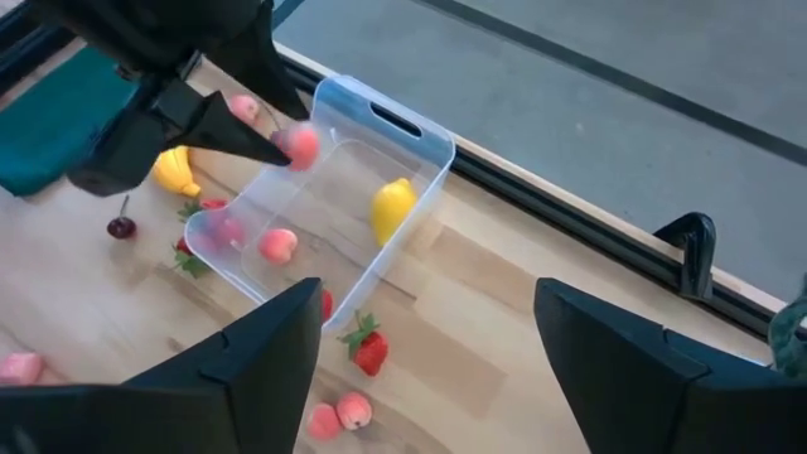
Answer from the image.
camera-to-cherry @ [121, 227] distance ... 37.6cm
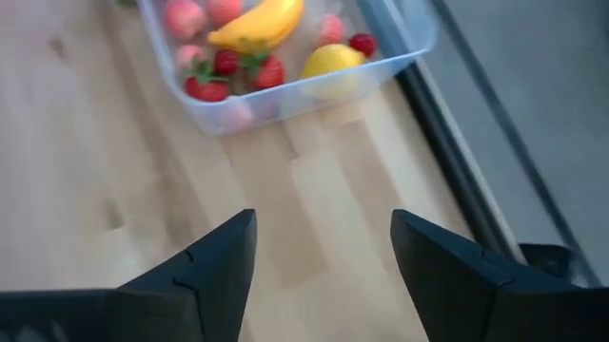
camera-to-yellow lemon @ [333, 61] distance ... 25.3cm
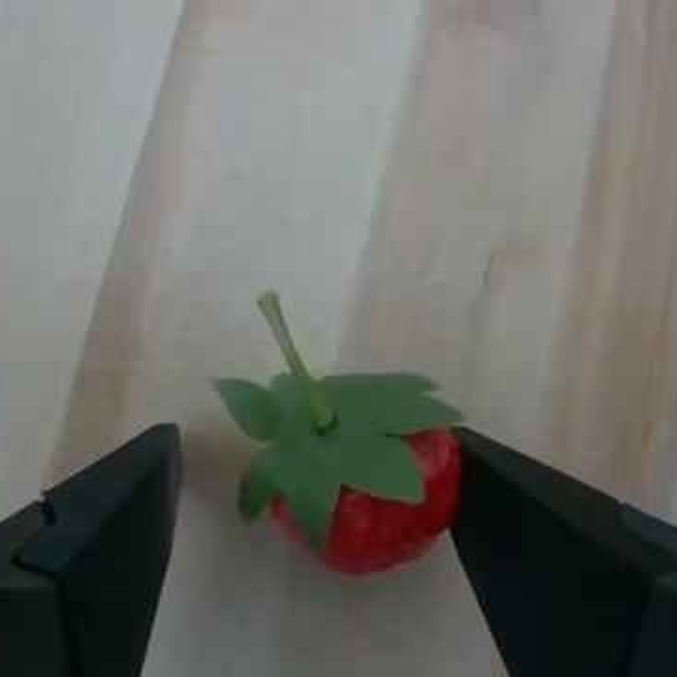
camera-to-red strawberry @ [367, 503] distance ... 9.2cm
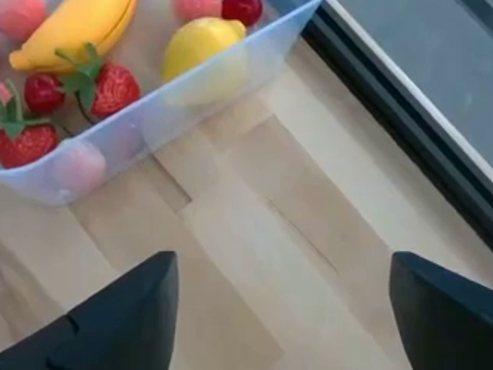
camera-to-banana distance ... 26.4cm
